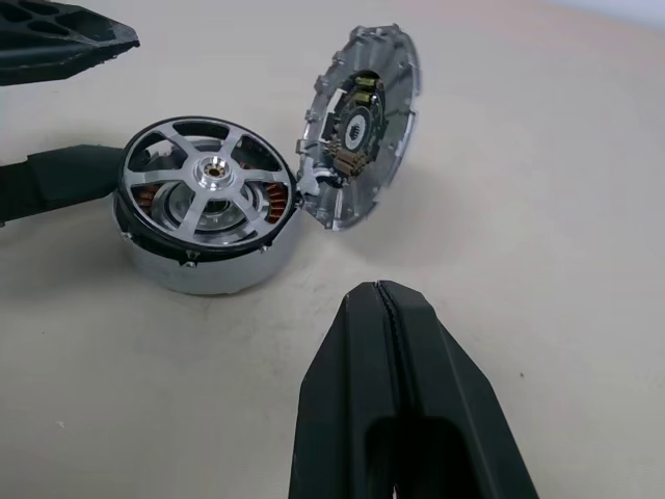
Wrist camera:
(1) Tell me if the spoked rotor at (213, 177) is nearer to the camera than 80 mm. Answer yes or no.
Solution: no
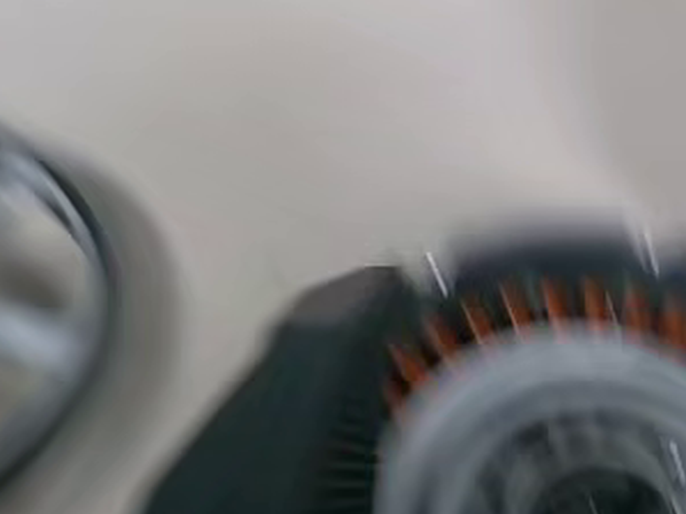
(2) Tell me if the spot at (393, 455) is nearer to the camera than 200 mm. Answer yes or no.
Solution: yes
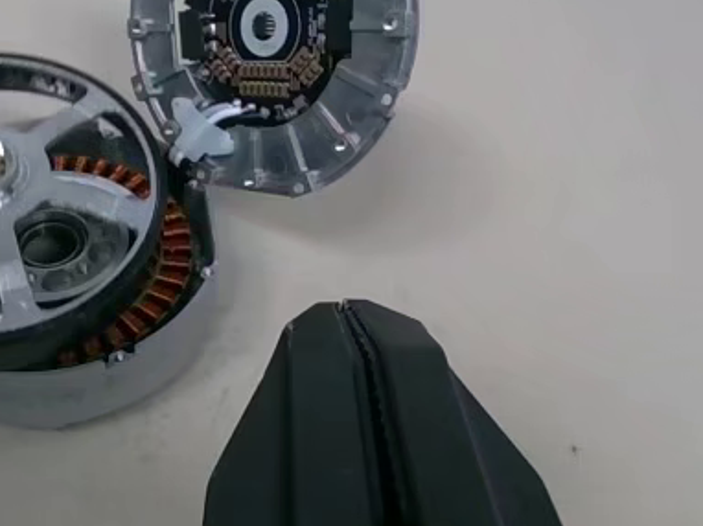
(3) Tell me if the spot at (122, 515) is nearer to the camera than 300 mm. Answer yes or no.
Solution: yes
